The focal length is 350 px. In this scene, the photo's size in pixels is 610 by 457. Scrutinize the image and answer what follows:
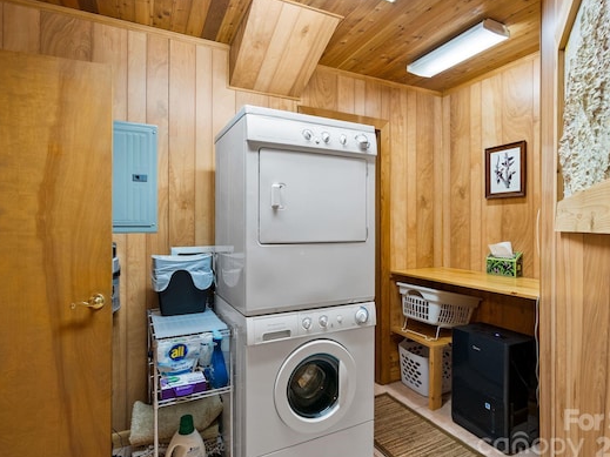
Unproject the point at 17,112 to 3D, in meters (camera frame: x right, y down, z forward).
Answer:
(-1.18, -0.48, 1.46)

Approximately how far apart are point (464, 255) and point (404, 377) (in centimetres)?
113

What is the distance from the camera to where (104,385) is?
164cm

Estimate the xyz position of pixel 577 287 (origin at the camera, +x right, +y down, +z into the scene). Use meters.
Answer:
(0.75, 0.16, 0.96)

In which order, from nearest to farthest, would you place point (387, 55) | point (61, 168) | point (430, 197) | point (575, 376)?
point (575, 376)
point (61, 168)
point (387, 55)
point (430, 197)

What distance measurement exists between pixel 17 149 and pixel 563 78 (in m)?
2.02

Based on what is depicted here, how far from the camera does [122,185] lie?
2.05 m

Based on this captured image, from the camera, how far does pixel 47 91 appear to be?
1504 mm

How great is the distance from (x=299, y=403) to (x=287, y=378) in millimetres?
255

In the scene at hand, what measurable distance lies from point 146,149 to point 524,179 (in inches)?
100

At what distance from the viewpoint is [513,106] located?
8.47ft

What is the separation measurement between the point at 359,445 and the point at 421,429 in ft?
2.13

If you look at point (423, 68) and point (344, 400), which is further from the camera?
point (423, 68)

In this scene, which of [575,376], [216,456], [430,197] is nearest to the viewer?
[575,376]

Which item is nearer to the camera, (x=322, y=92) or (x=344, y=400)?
(x=344, y=400)

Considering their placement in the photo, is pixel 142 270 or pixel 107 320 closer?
pixel 107 320

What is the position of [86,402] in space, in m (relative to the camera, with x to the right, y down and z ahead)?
(-0.99, 0.78, 1.61)

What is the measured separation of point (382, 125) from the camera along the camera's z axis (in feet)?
9.43

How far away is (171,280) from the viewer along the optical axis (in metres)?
1.94

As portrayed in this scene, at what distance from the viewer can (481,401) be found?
6.99ft

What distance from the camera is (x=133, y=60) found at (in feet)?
6.81

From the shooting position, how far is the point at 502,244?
262 centimetres

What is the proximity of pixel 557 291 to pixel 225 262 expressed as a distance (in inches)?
57.9
